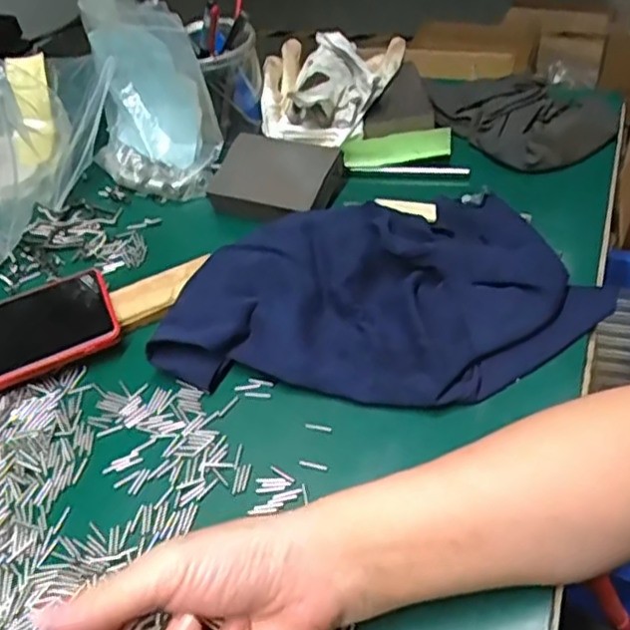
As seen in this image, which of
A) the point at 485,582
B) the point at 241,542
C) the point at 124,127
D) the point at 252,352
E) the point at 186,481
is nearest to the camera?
the point at 241,542

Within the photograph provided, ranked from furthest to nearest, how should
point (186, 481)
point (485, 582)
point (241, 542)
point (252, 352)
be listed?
point (252, 352)
point (186, 481)
point (485, 582)
point (241, 542)

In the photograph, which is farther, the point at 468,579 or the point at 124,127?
the point at 124,127

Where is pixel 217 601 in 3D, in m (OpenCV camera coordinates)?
(-0.040, 0.118, 0.275)

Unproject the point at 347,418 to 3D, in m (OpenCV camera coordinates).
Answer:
(0.020, 0.064, 0.413)

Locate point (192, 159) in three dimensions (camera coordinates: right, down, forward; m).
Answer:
(-0.111, -0.141, 0.603)

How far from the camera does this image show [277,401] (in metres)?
0.431

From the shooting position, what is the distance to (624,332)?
74.6cm

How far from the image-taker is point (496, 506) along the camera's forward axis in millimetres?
305

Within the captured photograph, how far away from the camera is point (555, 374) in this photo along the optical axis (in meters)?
0.416

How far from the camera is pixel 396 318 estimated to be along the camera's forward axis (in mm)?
451

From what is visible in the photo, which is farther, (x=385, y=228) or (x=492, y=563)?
(x=385, y=228)

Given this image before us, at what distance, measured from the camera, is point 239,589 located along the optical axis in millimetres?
277

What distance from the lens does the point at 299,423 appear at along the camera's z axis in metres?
0.417

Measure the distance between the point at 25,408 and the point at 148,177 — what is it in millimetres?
249

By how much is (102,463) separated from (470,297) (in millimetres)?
258

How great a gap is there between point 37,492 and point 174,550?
171 mm

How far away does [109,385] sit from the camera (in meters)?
0.458

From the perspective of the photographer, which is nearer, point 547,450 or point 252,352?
point 547,450

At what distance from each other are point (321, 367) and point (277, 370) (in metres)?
0.029

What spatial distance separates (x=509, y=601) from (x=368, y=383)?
148 mm

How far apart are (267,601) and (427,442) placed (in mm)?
152

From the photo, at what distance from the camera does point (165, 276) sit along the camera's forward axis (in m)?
0.505
